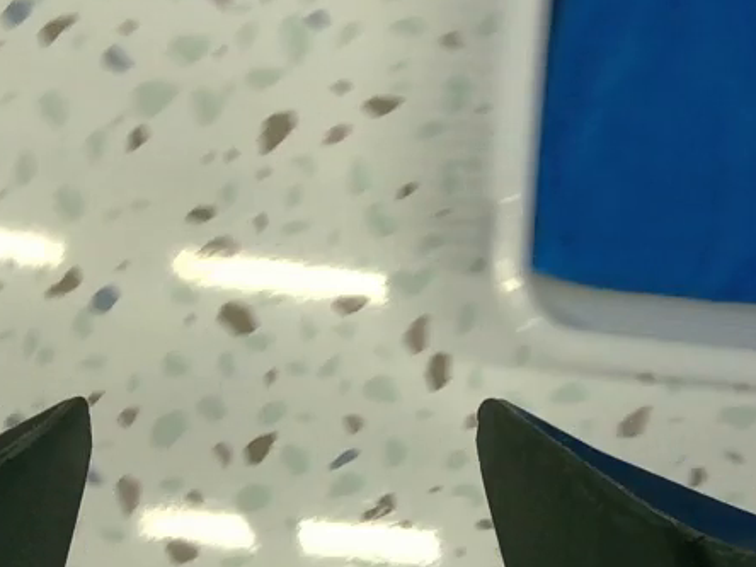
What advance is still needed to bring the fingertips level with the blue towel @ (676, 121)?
22.8 cm.
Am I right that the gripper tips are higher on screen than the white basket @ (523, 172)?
No.
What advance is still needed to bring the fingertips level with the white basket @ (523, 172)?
13.2 cm.
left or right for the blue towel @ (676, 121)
Right.
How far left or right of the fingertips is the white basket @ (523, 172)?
Right 9.2 cm.
